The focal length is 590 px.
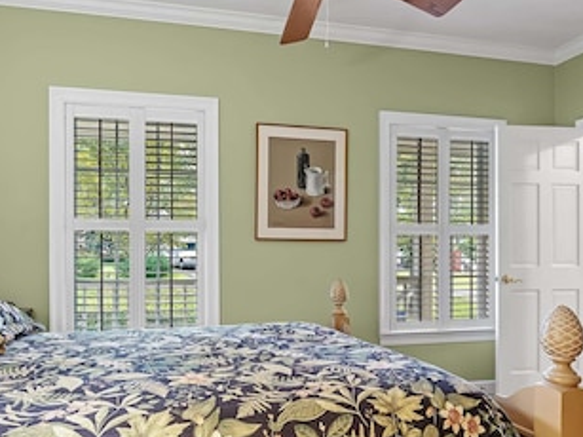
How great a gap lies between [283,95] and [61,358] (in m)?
2.55

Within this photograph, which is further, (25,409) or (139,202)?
(139,202)

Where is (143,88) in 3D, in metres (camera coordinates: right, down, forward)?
(-0.96, -0.84, 3.70)

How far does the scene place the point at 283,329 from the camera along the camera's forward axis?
2626 millimetres

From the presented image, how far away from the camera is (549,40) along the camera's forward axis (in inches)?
178

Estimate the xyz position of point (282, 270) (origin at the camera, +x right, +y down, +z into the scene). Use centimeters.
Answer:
(-8, 36, 400)

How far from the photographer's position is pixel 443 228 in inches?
176

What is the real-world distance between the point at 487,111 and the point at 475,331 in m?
1.67

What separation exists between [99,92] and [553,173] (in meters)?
3.26

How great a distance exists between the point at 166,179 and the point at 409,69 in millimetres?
1975

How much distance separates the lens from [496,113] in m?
4.62

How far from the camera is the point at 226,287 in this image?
385cm

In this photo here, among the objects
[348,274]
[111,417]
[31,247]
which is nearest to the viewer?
[111,417]

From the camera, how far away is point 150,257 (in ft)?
12.2

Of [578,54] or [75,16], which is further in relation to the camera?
[578,54]

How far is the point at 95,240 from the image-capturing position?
11.9 feet

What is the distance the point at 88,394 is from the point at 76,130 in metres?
2.47

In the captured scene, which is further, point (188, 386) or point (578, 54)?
point (578, 54)

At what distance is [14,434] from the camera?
127cm

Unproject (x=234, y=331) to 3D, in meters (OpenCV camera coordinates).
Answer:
(-0.26, 0.51, 2.62)

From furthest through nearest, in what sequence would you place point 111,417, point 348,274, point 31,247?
point 348,274 > point 31,247 > point 111,417

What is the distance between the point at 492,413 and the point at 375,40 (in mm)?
3190

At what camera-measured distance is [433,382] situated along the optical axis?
5.45ft
